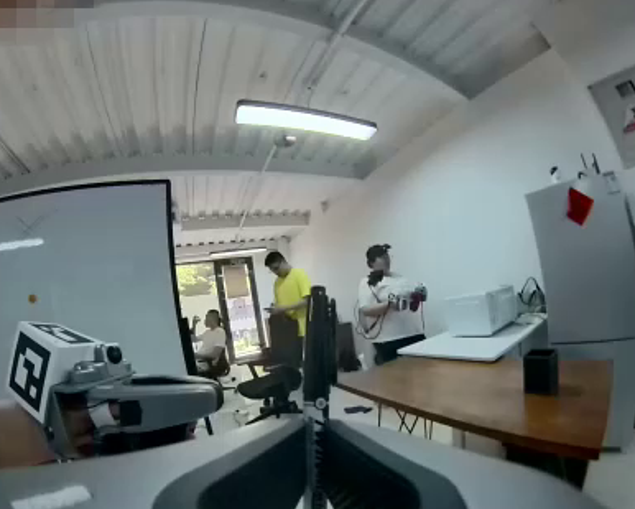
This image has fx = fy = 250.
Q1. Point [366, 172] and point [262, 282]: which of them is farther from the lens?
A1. Point [262, 282], by depth.

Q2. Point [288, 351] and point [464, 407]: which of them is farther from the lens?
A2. Point [288, 351], by depth.

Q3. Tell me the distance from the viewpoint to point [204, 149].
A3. I'd say 2.54 meters.

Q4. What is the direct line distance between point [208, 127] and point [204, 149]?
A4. approx 0.34 meters

